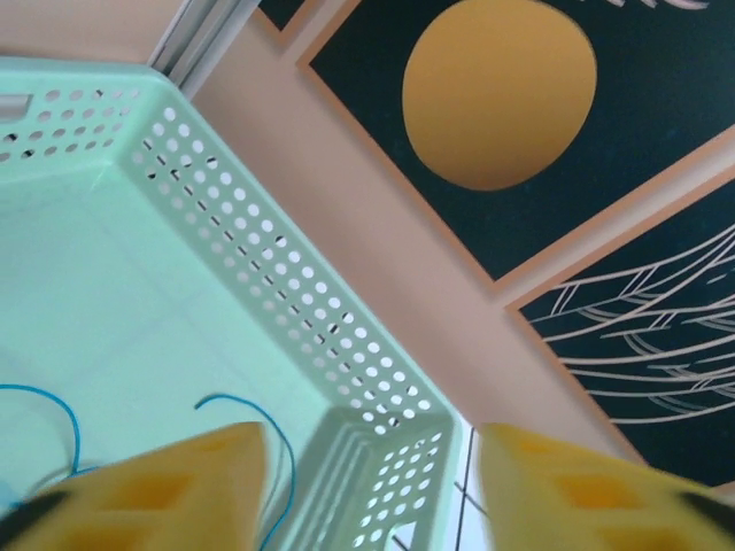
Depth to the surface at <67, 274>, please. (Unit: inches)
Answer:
roughly 10.5 inches
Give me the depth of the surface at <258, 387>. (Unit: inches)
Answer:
roughly 12.7 inches
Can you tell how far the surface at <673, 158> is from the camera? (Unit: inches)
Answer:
roughly 16.1 inches
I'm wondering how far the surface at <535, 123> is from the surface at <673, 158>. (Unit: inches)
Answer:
roughly 5.0 inches
